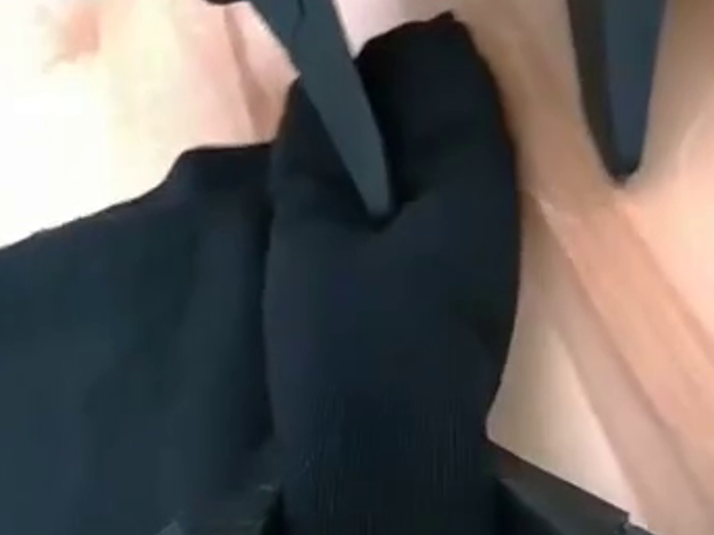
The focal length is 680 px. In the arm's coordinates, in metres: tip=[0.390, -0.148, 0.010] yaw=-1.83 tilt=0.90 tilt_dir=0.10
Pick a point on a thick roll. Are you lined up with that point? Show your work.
Thick roll: pixel (390, 377)
Spot straight below the gripper: (382, 482)
Offset right in the picture ≈ 0.006 m
Offset up in the picture ≈ 0.013 m
Picture right, in the arm's axes = (cos(yaw), sin(yaw)) = (cos(-1.83), sin(-1.83)) = (-0.256, -0.967)
Picture up, in the arm's axes = (-sin(yaw), cos(yaw)) = (0.967, -0.256)
Move = offset right * picture right + offset up * picture up = 0.006 * (-0.256, -0.967) + 0.013 * (0.967, -0.256) = (0.011, -0.009) m
Target = tip + move = (0.390, -0.148) + (0.011, -0.009) = (0.401, -0.157) m
Length of the move = sqrt(0.011^2 + (-0.009)^2) = 0.014 m
Lined up (within 0.02 m)? 0.014 < 0.02, so yes
